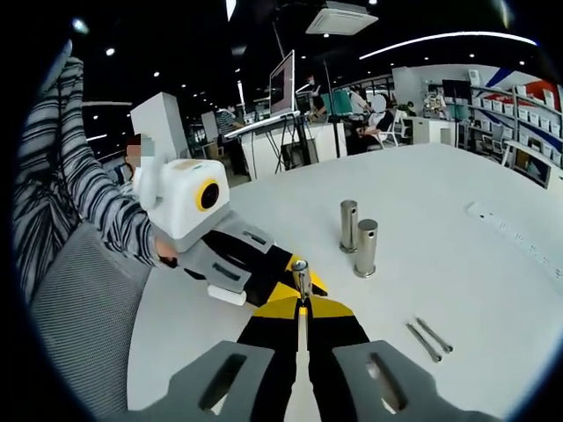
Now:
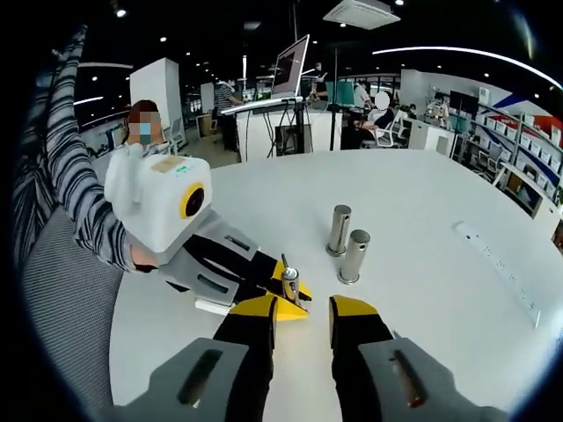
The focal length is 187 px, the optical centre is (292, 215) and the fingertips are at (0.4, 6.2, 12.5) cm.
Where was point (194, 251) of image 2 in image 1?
[213, 244]
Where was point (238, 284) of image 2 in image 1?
[251, 273]
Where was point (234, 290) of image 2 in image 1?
[245, 278]
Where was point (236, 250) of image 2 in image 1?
[252, 243]
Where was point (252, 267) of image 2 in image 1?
[266, 259]
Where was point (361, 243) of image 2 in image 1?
[370, 231]
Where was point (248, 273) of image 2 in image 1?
[263, 265]
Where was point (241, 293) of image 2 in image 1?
[253, 282]
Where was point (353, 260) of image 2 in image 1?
[366, 251]
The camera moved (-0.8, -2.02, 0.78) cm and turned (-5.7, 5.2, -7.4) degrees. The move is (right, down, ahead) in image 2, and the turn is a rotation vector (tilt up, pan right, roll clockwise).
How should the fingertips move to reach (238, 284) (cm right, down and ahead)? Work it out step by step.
Match in image 1: (251, 273)
Lens distortion: too large to triangulate
Estimated depth ≈ 14.0 cm
Right of the camera ≈ -4.4 cm
Down from the camera ≈ 5.6 cm
From the fingertips = (right, down, depth) − fingertips = (-4.4, 5.6, 14.0) − (0.4, 6.2, 12.5) = (-4.8, -0.6, 1.5) cm
Between the fingers? maybe
